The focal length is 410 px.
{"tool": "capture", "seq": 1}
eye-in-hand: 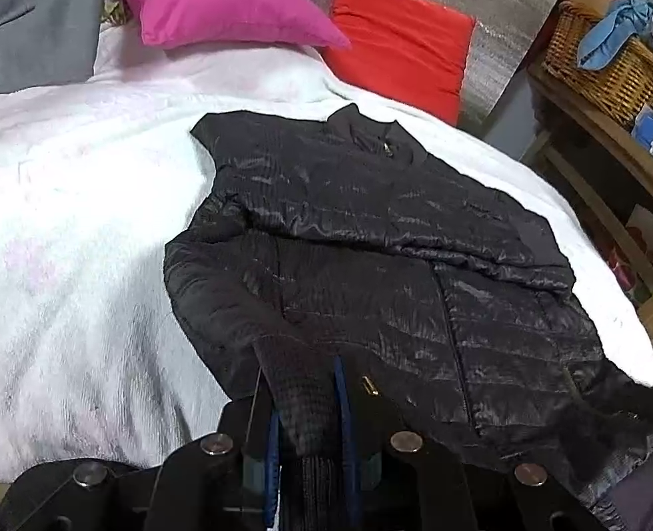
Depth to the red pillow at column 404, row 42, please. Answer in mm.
about 931 millimetres
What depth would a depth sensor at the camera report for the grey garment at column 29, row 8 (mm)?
about 407 millimetres
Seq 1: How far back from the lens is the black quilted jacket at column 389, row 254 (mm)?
about 392 millimetres
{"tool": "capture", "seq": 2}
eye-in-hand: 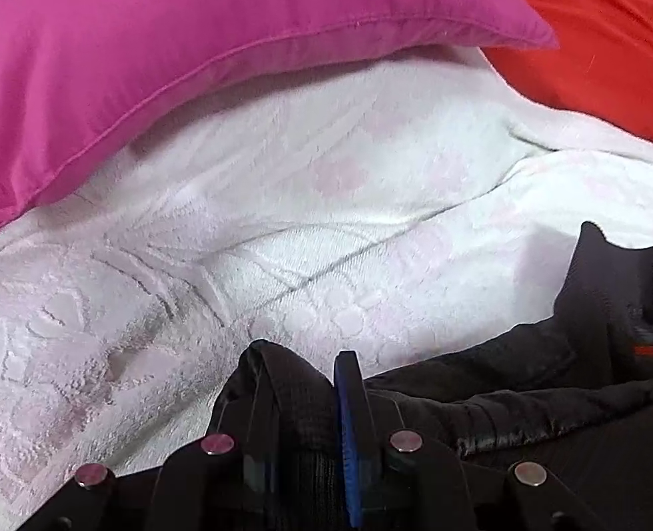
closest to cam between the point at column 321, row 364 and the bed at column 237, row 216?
the point at column 321, row 364
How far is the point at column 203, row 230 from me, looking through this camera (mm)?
about 259 millimetres
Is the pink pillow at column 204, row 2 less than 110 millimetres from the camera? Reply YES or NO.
NO
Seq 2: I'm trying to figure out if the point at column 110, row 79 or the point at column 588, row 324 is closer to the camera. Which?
the point at column 110, row 79
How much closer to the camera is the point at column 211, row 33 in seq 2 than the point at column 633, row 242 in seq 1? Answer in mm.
722 millimetres
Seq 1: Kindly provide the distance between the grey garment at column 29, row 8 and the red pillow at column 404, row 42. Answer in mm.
about 858 millimetres
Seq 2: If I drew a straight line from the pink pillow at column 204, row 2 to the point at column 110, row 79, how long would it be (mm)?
about 52 millimetres
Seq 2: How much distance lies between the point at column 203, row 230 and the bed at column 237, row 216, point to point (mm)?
about 27 millimetres
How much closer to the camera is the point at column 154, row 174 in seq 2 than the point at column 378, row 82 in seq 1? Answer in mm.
642 millimetres
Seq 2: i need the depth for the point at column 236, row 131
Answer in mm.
about 263 millimetres
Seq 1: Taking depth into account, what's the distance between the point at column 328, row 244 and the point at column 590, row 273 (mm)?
about 567 millimetres
